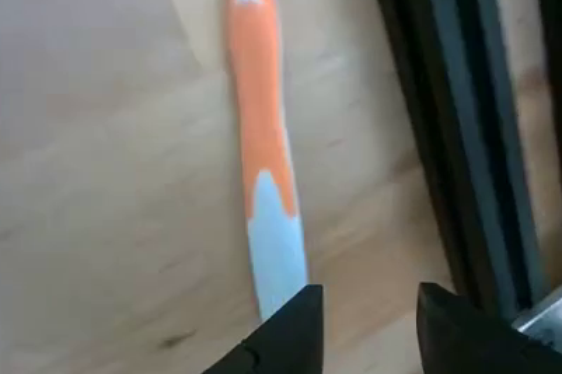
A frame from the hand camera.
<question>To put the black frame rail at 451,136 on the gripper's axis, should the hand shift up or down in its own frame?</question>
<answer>up</answer>
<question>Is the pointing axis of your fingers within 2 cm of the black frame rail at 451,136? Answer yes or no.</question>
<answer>no</answer>
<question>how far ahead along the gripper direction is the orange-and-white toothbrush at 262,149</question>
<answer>~1.7 cm</answer>
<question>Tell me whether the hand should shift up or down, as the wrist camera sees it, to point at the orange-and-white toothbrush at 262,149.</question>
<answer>up</answer>
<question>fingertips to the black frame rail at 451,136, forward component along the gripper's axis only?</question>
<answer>~2.5 cm</answer>
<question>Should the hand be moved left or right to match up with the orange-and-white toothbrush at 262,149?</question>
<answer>left</answer>
